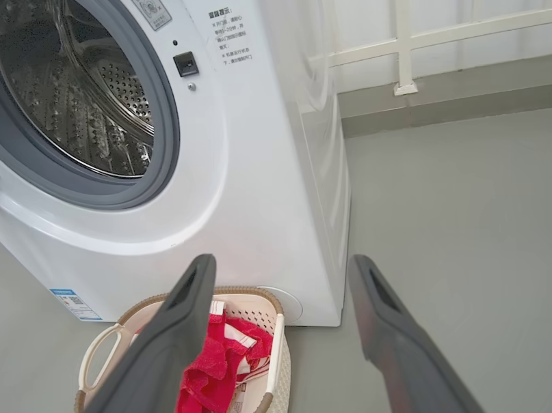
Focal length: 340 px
The scene depth at the spot at (414, 218) is 759 millimetres.
The scene depth at the low kerb seen at (517, 94) is 973 millimetres.
The scene depth at the red clothes seen at (207, 381) is 475 millimetres.
The scene depth at the cream basket seen at (278, 347) is 413 millimetres.
The scene depth at the spot at (550, 347) is 464 millimetres.
The scene depth at the spot at (131, 296) is 628 millimetres.
Of the spot at (488, 172) and the spot at (410, 112), the camera is farther from the spot at (410, 112).
The spot at (54, 345) sits 747 millimetres from the camera.
